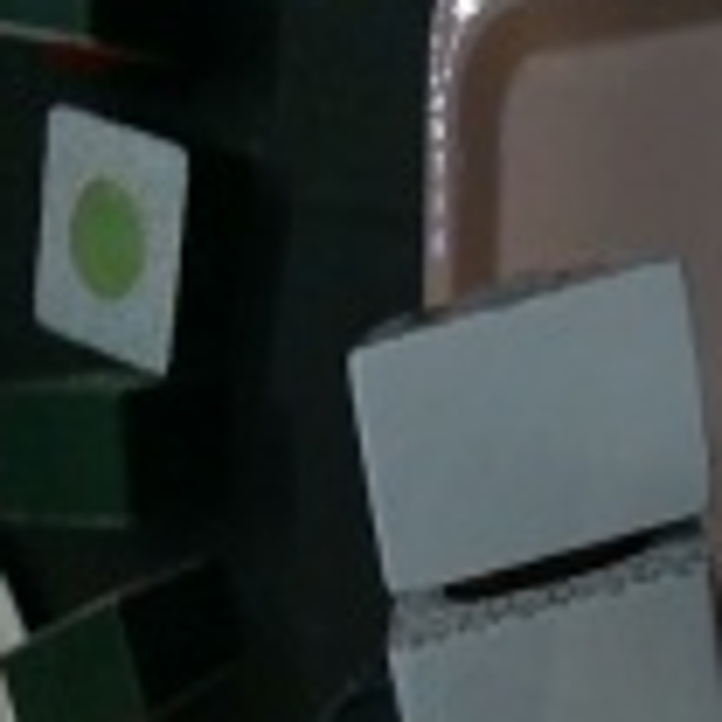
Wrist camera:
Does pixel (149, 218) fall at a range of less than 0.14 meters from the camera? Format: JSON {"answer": false}
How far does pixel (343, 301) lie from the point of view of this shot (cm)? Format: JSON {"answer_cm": 26.7}
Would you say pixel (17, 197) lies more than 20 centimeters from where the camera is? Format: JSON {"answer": true}
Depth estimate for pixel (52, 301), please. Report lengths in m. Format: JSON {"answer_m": 0.286}
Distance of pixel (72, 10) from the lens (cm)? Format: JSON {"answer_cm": 25.7}
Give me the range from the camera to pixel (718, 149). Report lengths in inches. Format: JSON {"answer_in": 8.6}
